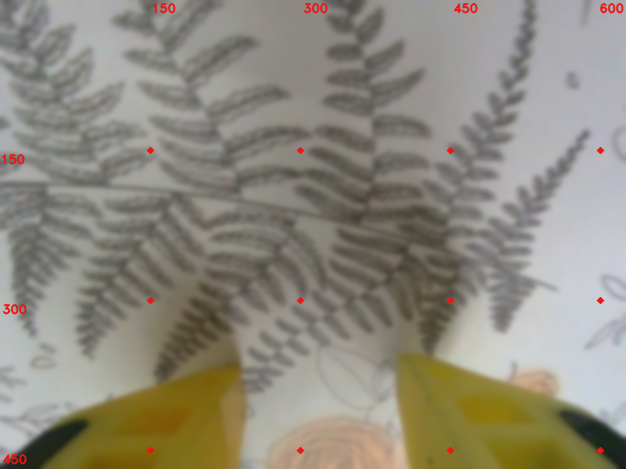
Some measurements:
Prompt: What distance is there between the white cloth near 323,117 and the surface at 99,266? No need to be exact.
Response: 2 in

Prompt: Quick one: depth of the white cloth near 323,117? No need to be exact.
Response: 3 in

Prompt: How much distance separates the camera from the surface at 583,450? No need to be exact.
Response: 2 in

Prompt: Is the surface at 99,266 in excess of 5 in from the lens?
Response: no

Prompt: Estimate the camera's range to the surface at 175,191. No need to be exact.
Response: 3 in

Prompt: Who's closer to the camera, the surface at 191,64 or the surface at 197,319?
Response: the surface at 191,64

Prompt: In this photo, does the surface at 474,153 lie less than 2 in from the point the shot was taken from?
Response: no

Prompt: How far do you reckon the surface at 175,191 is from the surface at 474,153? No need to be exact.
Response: 2 in

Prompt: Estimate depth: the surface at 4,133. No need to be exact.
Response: 3 in

